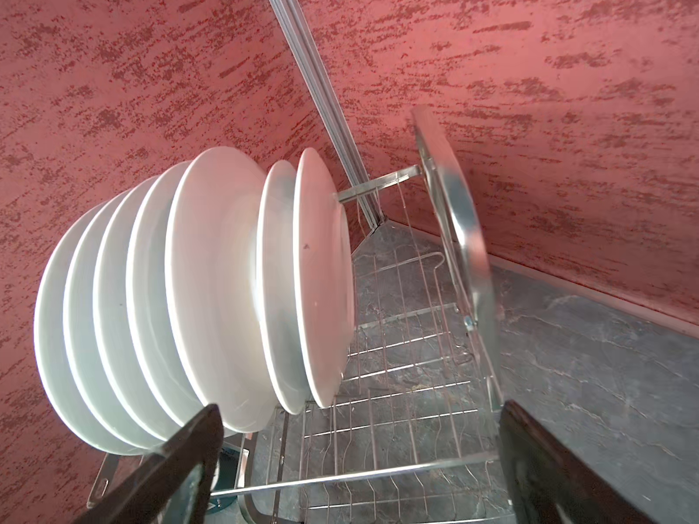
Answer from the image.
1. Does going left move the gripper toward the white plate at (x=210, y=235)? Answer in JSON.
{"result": true}
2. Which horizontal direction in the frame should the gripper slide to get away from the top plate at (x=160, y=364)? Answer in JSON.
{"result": "right"}
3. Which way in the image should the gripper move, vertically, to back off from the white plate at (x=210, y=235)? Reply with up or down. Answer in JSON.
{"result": "down"}
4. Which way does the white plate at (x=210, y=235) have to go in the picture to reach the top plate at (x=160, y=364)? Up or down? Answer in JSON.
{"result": "down"}
